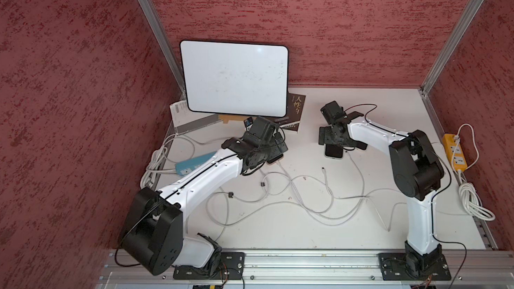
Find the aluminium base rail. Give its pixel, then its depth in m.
(340, 268), 0.765 m
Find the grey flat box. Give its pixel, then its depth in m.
(185, 121), 1.091 m
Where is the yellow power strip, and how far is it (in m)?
(454, 151), 0.957 m
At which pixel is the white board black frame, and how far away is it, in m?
(220, 77), 1.007 m
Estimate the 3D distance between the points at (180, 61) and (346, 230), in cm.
86.9
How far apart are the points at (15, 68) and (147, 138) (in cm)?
50.1
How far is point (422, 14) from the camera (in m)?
0.98
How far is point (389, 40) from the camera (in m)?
1.07
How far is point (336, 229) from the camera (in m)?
0.83
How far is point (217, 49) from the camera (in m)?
1.02
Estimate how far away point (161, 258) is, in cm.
41.8
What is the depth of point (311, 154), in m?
0.99
